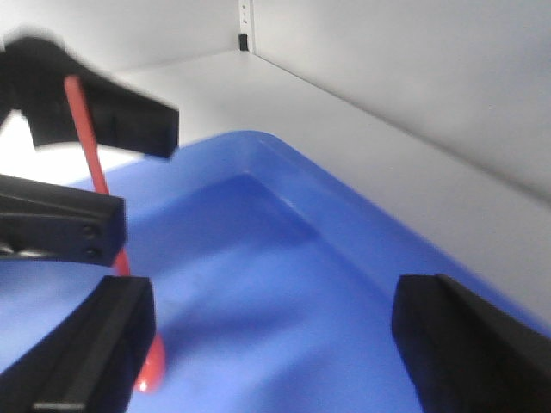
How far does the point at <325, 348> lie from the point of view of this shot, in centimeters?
around 22.6cm

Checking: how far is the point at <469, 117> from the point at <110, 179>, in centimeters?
around 29.0cm

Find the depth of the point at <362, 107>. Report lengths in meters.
around 0.471m

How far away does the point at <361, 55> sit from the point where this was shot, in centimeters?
around 44.5cm

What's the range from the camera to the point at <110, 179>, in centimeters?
around 29.8cm

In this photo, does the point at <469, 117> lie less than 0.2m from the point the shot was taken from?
no

